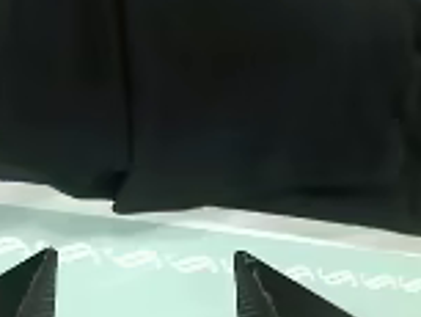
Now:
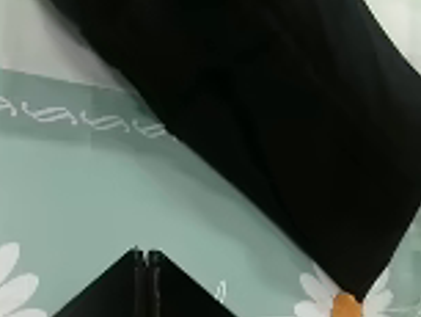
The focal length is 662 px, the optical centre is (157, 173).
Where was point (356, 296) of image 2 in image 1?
out of view
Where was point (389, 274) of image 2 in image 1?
out of view
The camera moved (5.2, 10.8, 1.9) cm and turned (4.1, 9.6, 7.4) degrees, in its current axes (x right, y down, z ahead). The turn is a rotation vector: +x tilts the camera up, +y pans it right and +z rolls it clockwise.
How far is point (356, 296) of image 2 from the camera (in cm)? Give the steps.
In image 1: out of view, so can't triangulate
Depth ≈ 50.1 cm
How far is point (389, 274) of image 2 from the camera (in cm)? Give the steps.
In image 1: out of view, so can't triangulate
Depth ≈ 53.2 cm
